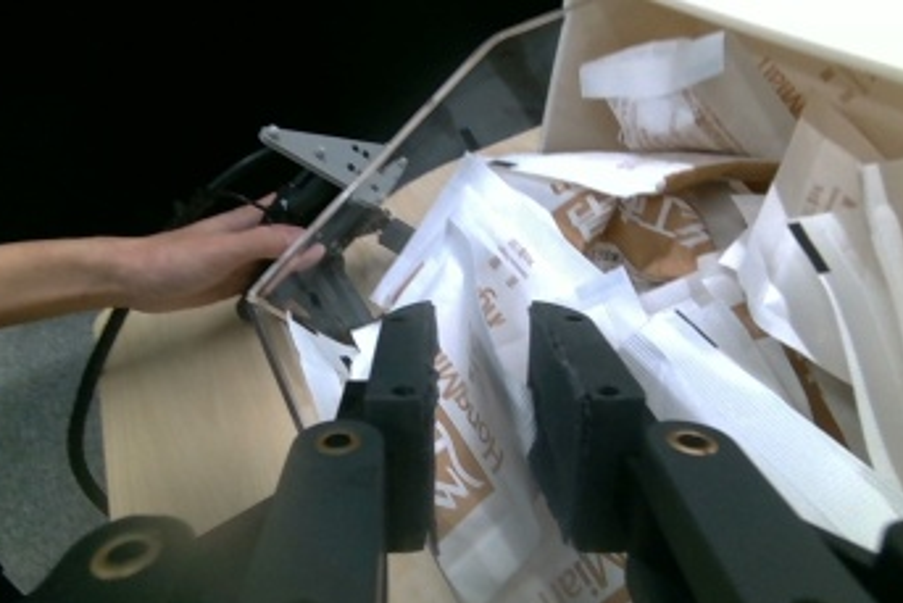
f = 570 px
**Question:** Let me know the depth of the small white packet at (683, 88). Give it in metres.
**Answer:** 0.131

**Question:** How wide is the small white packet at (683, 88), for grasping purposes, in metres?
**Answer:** 0.024

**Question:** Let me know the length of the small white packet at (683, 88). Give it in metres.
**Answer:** 0.049

